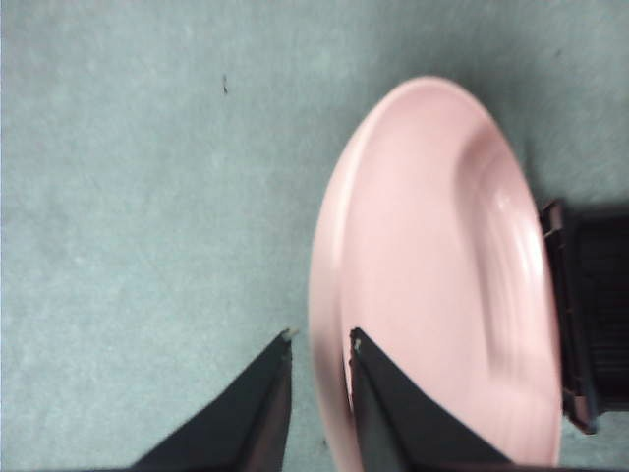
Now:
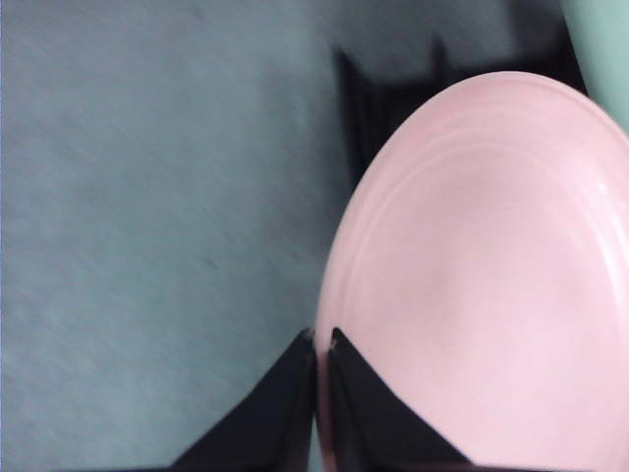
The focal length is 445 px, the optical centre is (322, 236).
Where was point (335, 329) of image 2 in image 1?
on the gripper
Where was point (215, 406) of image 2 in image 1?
out of view
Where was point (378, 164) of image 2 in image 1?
moved
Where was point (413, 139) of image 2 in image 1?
moved
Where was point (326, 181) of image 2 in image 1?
hidden
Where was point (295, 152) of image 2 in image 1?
hidden
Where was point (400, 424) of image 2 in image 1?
on the gripper
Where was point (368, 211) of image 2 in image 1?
moved
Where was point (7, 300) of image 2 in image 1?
out of view
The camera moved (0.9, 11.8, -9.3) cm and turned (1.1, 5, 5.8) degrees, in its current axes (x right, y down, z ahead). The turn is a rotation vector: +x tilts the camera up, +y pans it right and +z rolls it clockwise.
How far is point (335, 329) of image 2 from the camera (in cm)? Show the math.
In image 1: it moves with the camera, so can't triangulate
Estimated depth: about 12.0 cm
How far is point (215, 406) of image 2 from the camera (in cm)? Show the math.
In image 1: out of view, so can't triangulate
Estimated depth: about 35.9 cm
